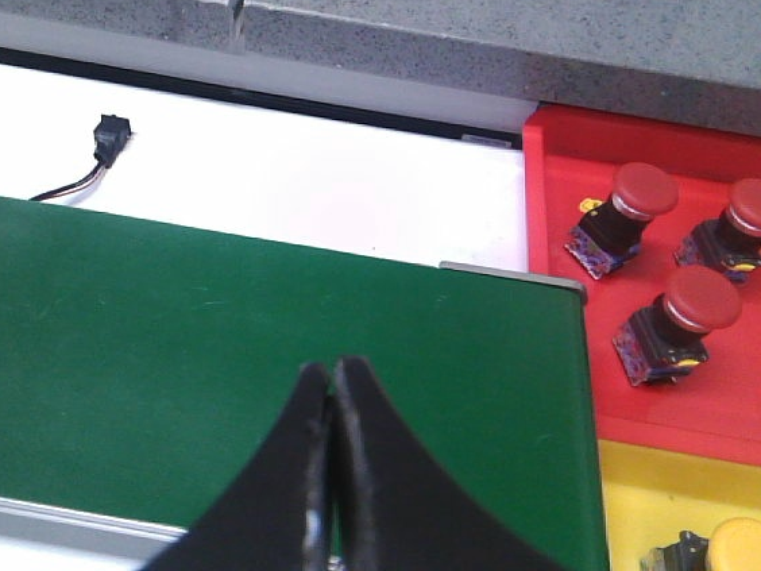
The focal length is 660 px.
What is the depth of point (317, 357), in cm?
31.7
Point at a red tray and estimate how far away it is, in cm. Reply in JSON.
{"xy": [707, 415], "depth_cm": 38.5}
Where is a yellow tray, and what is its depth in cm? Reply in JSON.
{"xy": [663, 493], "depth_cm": 35.6}
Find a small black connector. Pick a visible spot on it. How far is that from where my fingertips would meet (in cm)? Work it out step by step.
Where the fingertips would meet: pixel (344, 413), depth: about 11.7 cm
Small black connector: pixel (114, 128), depth: about 47.7 cm
Forward = object depth - fingertip depth = 47.7 - 11.7 = 36.0 cm
Right of the fingertips: about -15.6 cm
Down from the fingertips: about -10.5 cm
Straight-line distance = sqrt(forward^2 + right^2 + down^2) = sqrt(36.0^2 + (-15.6)^2 + (-10.5)^2) = 40.6 cm
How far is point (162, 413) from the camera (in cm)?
29.4
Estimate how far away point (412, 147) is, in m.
0.51
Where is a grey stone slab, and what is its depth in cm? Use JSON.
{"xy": [621, 18], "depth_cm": 46.6}
